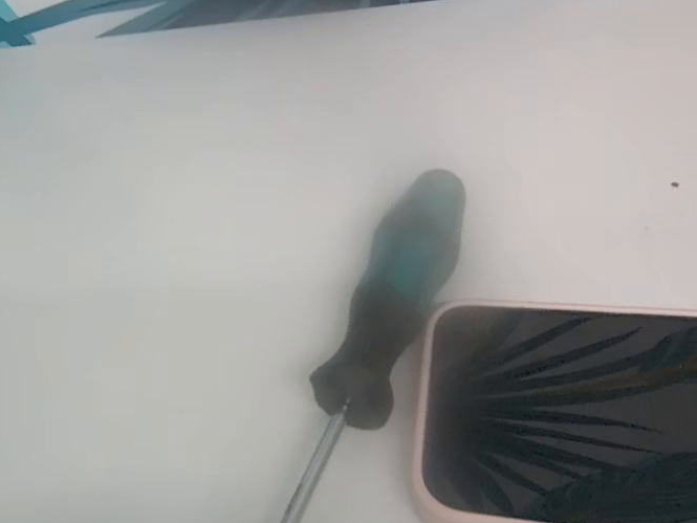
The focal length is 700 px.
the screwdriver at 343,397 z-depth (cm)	21.6
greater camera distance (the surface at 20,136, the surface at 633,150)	surface at 20,136
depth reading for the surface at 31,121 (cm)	36.5
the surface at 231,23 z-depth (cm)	41.3
